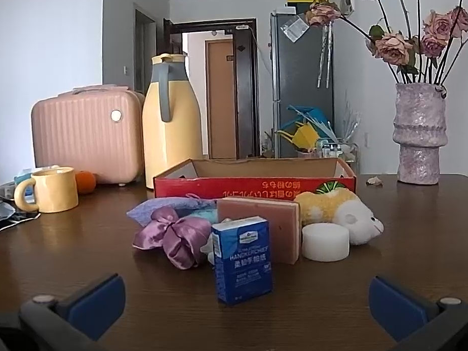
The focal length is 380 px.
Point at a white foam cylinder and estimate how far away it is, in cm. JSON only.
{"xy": [325, 242], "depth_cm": 44.0}
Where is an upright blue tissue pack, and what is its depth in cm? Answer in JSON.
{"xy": [243, 261], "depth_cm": 35.0}
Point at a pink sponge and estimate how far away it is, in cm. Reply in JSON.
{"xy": [285, 231], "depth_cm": 43.4}
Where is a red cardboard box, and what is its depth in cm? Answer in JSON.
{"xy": [253, 185], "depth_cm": 59.3}
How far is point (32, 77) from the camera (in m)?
2.94
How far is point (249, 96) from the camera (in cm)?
504.4
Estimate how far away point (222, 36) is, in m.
5.19
